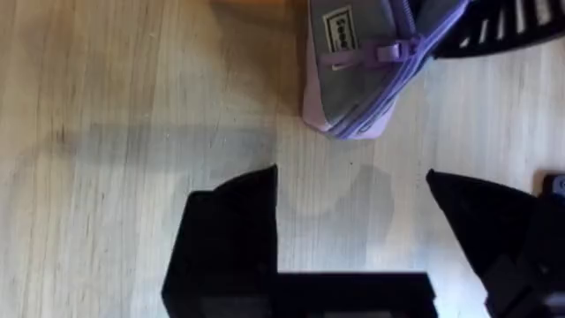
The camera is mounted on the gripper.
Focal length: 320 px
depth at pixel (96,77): 228 millimetres.
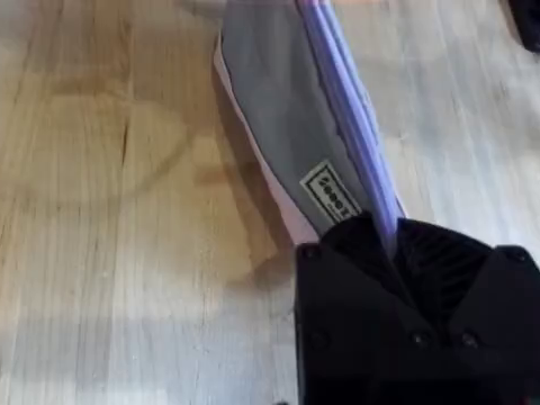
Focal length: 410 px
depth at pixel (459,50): 396 millimetres.
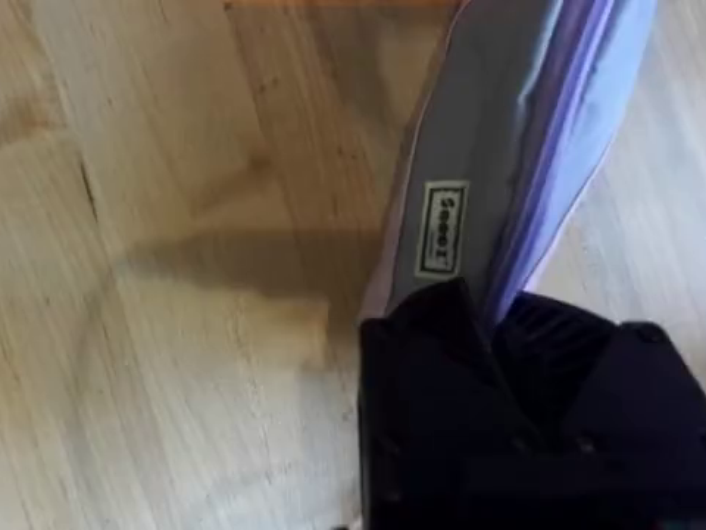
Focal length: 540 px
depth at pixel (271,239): 269 millimetres.
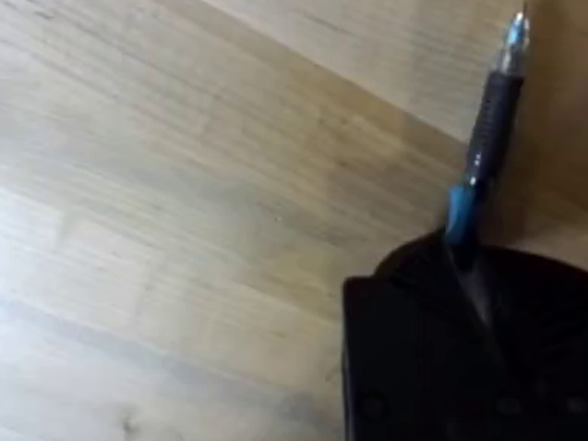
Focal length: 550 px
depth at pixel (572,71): 169 millimetres.
